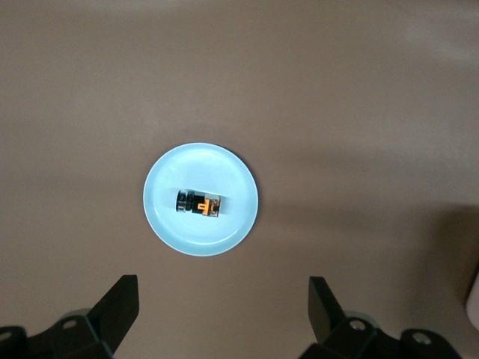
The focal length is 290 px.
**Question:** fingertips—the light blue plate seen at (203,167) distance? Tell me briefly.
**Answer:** I estimate 32.0cm.

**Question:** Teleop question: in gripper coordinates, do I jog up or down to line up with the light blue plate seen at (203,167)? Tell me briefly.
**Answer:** Go up.

